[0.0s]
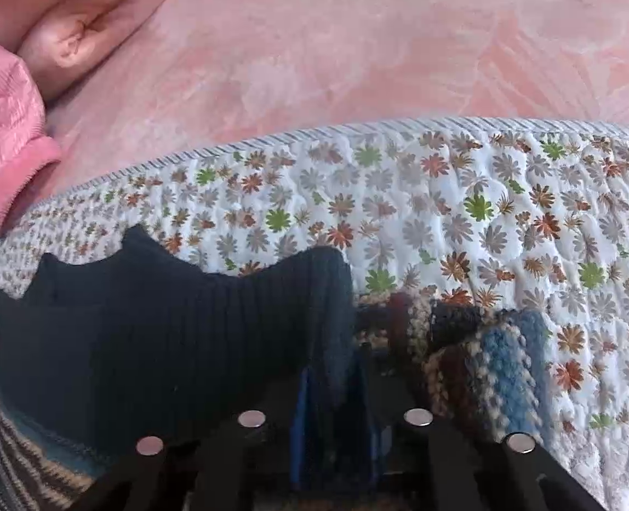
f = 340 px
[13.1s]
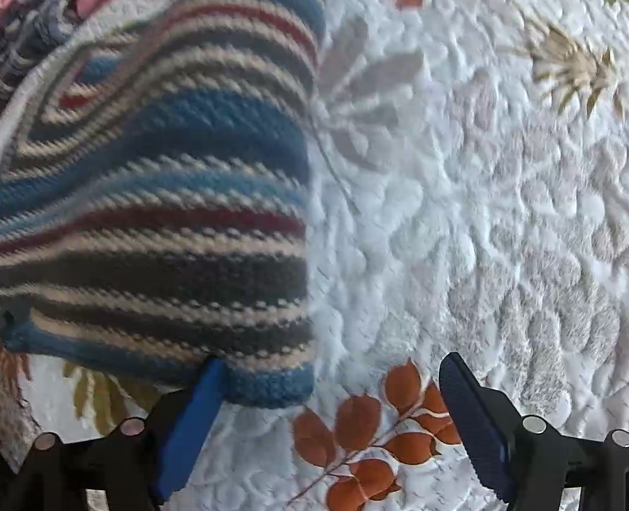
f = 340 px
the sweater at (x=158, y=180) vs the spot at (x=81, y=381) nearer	the sweater at (x=158, y=180)
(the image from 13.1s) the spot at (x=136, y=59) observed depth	14 cm
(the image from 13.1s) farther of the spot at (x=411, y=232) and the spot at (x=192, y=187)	the spot at (x=411, y=232)
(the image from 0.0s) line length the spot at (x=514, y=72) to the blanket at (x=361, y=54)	11 cm
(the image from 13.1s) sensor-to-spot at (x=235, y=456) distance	15 cm
